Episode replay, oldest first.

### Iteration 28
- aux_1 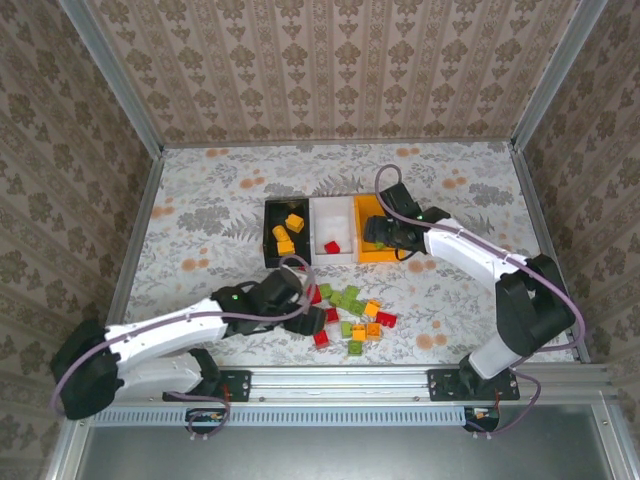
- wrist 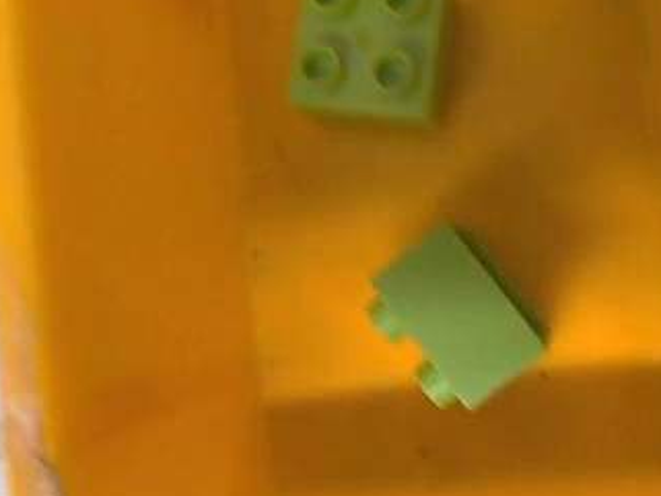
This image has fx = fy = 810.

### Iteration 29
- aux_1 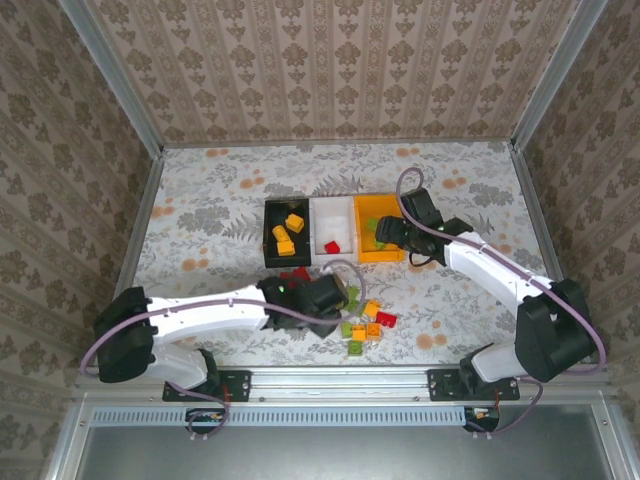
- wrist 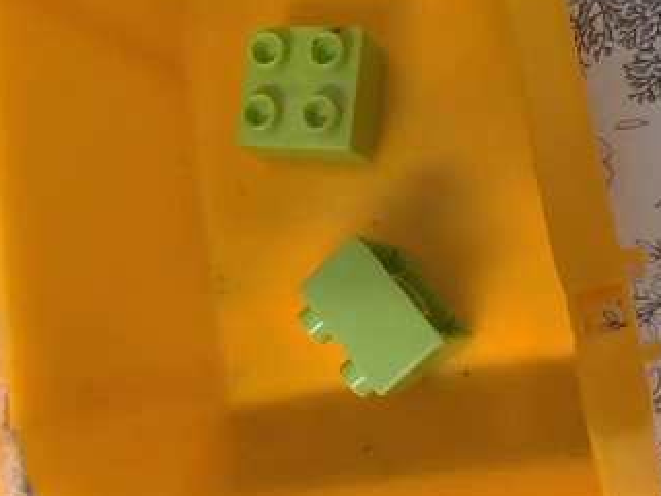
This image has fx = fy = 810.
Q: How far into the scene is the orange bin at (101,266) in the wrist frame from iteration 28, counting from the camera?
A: Close to 14.5cm.
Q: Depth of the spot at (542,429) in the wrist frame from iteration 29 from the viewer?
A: It's roughly 19.2cm from the lens.
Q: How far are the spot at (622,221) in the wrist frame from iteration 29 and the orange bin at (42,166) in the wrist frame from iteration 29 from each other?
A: About 13.4cm.
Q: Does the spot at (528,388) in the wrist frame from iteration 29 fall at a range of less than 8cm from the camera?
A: no
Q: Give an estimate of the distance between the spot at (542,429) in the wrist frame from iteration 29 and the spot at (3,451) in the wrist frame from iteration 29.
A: Close to 11.8cm.
